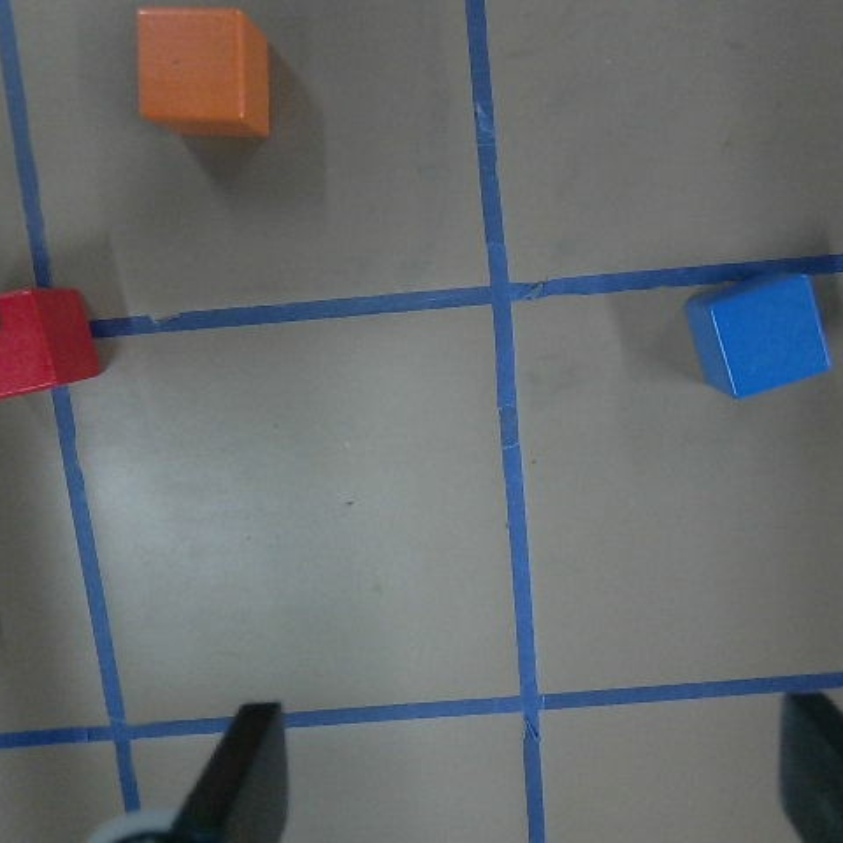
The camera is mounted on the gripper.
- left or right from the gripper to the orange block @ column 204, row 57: left
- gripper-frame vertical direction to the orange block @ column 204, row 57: up
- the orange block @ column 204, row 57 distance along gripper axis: 23.1 cm
